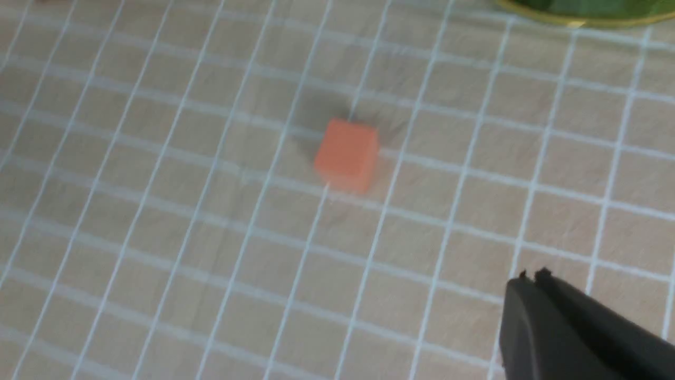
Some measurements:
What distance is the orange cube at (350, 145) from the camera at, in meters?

It's about 0.328 meters away.

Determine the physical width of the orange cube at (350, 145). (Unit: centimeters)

4.1 centimeters

